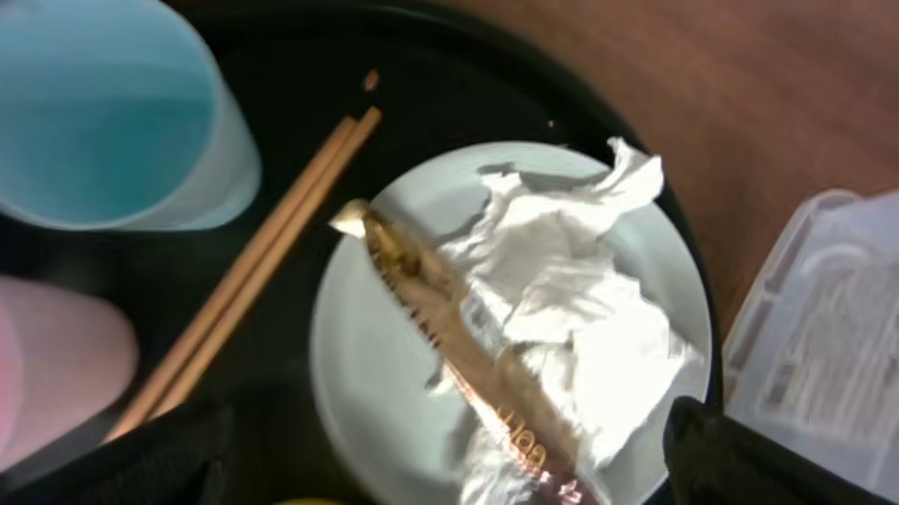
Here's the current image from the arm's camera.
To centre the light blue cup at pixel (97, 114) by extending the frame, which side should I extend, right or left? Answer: Left.
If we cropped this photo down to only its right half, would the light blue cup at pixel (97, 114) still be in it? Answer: No.
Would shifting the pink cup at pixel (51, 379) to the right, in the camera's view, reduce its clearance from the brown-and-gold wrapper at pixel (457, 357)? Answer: Yes.
